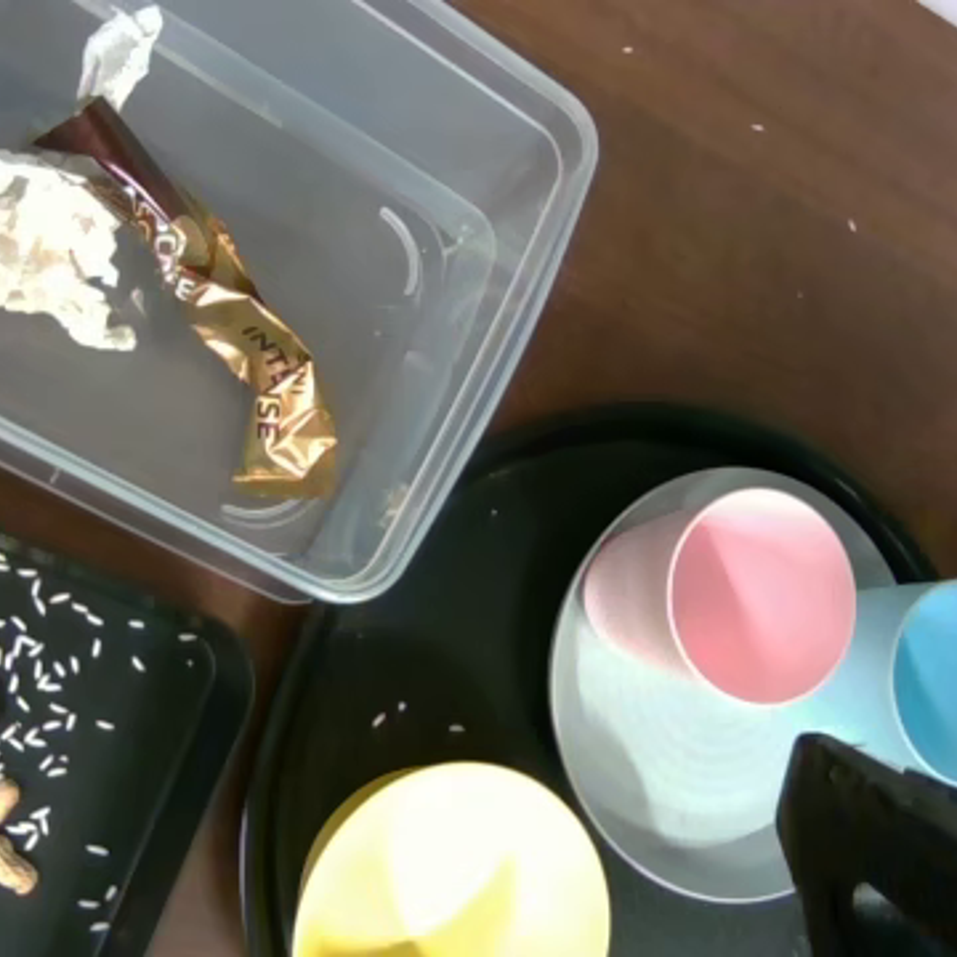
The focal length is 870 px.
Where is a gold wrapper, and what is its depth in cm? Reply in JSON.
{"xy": [288, 469], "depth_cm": 33.0}
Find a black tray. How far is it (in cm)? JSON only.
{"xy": [134, 793], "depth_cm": 32.6}
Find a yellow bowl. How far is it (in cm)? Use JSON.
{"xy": [453, 862], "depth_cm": 35.0}
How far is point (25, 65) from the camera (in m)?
0.343
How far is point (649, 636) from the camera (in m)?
0.314
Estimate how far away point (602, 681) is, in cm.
37.8
